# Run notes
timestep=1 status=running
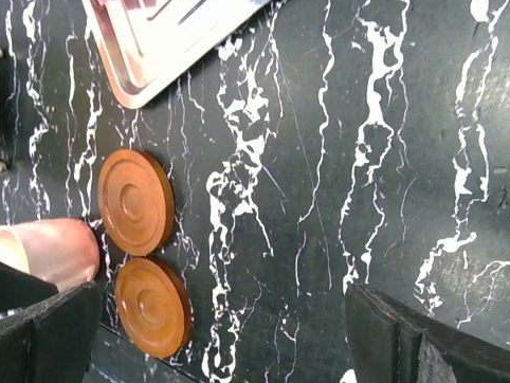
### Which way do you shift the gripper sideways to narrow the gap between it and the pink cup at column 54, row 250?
Left.

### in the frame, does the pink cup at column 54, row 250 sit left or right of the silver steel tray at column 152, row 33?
Left.

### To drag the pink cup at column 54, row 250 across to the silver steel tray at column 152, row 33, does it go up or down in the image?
Up.

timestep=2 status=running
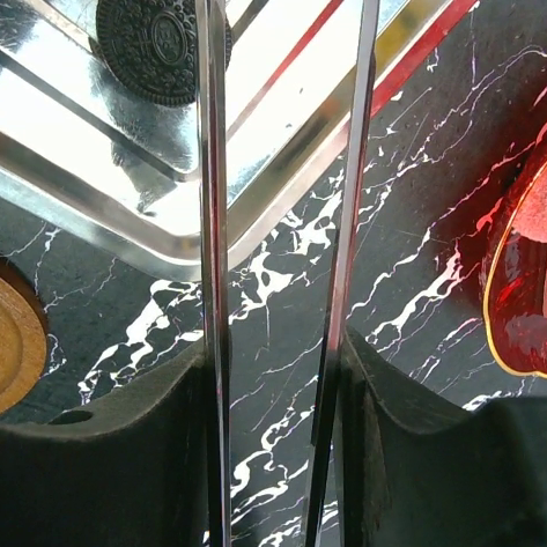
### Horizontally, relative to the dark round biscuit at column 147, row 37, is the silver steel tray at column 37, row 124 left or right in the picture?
Left.

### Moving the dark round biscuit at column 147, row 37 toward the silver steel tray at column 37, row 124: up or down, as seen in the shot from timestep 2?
Down.

